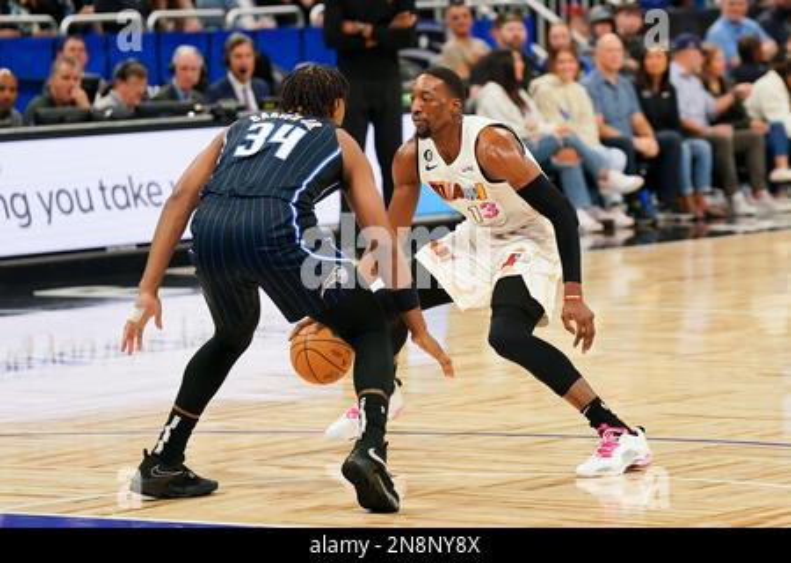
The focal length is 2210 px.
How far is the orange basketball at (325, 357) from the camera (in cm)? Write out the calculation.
Edge pixels: (289, 353), (353, 353)
Actual size ≈ 25.8 cm
Apparent size = 353 - 289 = 64 px
Distance = focal length · actual size / apparent size = 2210 · 25.8 / 64 = 890.9 cm
